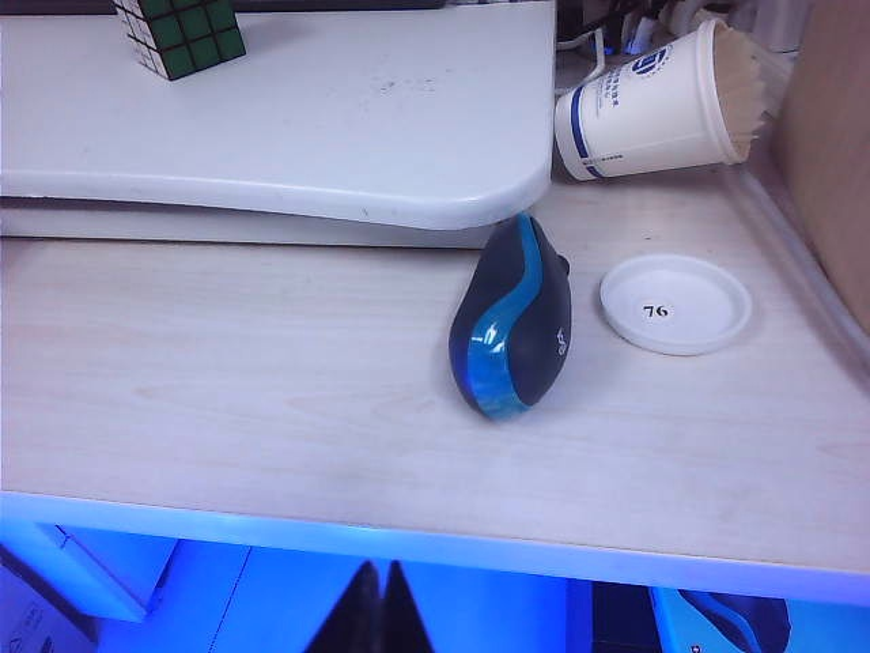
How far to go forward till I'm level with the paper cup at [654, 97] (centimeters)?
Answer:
28.0 centimeters
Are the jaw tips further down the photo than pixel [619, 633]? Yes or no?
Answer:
No
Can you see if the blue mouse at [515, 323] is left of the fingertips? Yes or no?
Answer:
No
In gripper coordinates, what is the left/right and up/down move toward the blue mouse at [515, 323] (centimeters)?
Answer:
3.4 centimeters right, then 4.0 centimeters down
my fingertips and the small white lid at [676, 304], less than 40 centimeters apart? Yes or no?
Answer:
Yes
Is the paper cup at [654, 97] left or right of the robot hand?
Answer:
Right
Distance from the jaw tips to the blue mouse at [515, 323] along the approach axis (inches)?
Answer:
5.4 inches
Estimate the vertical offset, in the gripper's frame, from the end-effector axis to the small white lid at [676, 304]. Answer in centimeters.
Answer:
6.9 centimeters down
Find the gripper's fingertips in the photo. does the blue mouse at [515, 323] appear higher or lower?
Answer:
Higher
